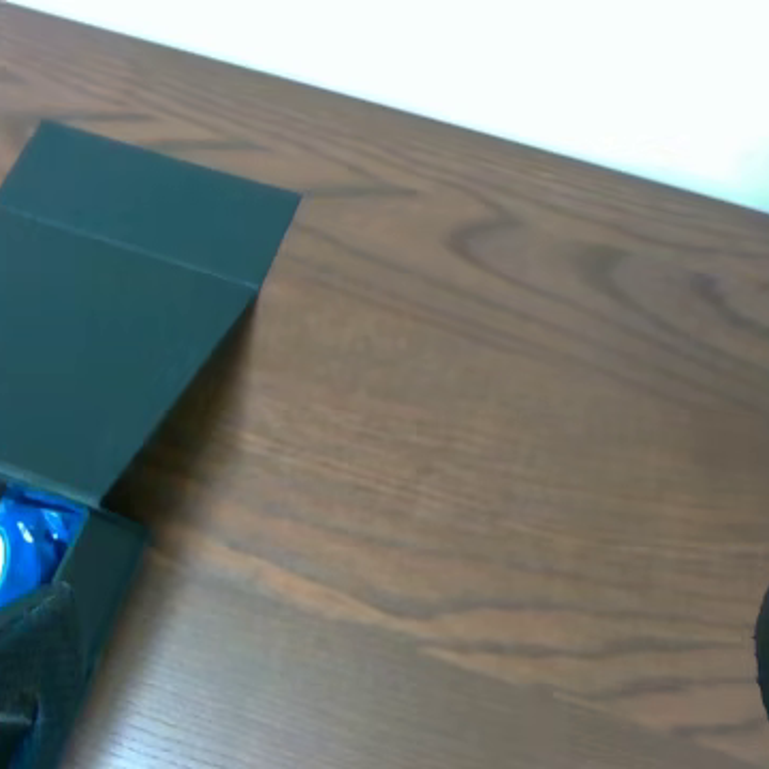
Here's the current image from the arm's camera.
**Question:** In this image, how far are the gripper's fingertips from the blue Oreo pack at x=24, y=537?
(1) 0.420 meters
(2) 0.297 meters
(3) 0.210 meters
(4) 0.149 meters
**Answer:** (2)

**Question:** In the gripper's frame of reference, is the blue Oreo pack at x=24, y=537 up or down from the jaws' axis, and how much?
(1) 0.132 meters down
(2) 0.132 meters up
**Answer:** (1)

